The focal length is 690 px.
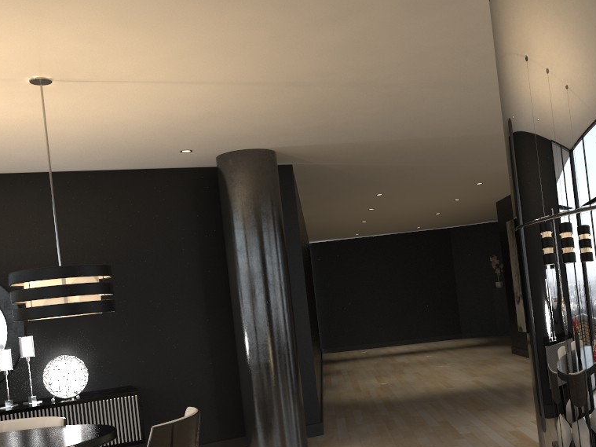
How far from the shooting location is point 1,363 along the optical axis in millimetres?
5574

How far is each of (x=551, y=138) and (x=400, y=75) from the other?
3.16 metres

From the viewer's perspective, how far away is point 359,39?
3.87 metres

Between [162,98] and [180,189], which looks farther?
[180,189]

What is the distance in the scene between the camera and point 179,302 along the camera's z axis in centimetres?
648

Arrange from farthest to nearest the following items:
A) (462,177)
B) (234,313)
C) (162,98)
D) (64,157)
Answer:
(462,177) → (234,313) → (64,157) → (162,98)

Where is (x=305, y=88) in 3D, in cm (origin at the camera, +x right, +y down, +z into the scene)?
(5, -88, 463)

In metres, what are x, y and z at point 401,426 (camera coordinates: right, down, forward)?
(1.03, 2.02, 6.72)

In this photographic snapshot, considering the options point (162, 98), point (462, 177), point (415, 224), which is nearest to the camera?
point (162, 98)

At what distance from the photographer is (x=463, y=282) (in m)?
16.7

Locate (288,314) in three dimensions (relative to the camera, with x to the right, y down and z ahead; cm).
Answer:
(-8, 82, 616)

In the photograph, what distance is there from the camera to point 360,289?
16.9 metres

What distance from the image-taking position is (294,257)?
6.94 meters

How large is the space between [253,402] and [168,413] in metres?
0.87

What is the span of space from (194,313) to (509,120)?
5.15 metres

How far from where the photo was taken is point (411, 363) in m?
12.4

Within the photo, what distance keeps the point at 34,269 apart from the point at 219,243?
3.14m

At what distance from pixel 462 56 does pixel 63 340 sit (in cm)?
408

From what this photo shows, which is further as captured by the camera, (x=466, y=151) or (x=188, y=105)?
(x=466, y=151)

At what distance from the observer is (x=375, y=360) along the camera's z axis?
13.6 metres

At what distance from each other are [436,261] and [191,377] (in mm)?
11342

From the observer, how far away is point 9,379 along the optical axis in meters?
5.88
